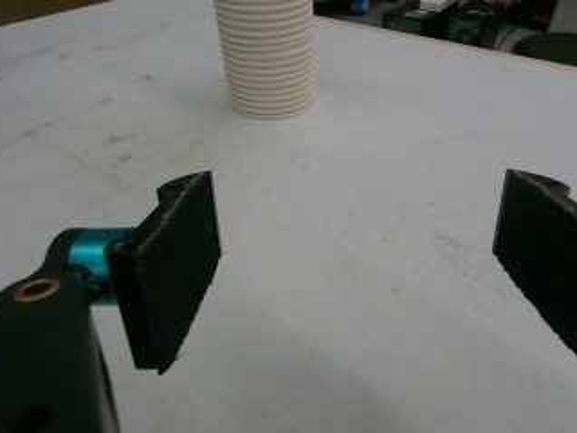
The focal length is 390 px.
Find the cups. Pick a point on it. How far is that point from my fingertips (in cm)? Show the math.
Where the fingertips would meet: pixel (357, 238), depth ≈ 11.2 cm
Cups: pixel (271, 60), depth ≈ 28.2 cm
Forward = object depth − fingertip depth = 28.2 − 11.2 = 17.0 cm
Right of the fingertips ≈ -4.8 cm
Down from the fingertips ≈ -11.9 cm
Distance = √(forward² + right² + down²) = √(17.0² + (-4.8)² + (-11.9)²) = 21.3 cm
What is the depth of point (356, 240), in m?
0.209
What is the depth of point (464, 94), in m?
0.339
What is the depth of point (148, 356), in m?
0.076
